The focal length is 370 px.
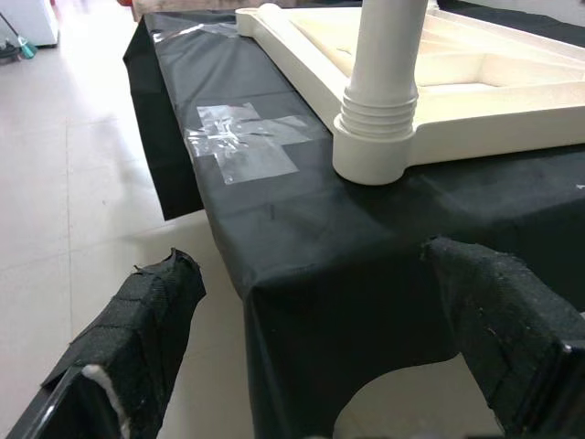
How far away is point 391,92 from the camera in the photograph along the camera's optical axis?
22.3 centimetres

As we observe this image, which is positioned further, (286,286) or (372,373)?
(372,373)

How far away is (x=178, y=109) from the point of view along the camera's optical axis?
0.377 meters

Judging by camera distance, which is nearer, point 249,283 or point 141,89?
point 249,283

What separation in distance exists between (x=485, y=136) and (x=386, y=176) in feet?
0.293

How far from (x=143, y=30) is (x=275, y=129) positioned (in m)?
0.628

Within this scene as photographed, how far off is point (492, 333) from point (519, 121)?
0.264 metres

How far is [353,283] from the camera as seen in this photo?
0.204m

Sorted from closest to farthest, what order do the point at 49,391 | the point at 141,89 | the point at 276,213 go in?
the point at 49,391
the point at 276,213
the point at 141,89

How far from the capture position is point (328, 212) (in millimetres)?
235

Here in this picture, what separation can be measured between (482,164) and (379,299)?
150mm

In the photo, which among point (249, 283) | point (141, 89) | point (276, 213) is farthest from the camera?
point (141, 89)

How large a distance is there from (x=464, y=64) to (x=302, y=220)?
34.4cm

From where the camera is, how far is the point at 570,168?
0.284 meters

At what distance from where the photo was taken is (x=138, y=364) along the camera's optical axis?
6.8 centimetres

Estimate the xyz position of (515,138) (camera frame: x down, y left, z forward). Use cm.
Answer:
(-6.3, -17.0, 29.0)

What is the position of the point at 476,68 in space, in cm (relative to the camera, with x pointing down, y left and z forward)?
(-18.2, -21.7, 44.7)

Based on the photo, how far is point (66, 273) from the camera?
1156 millimetres

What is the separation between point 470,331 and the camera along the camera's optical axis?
0.268 ft

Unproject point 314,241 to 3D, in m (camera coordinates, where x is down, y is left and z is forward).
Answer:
(0.013, -0.010, 0.212)

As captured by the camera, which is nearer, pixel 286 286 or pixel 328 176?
pixel 286 286

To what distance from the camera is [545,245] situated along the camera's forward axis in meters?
0.241

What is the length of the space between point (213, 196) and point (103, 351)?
194 millimetres
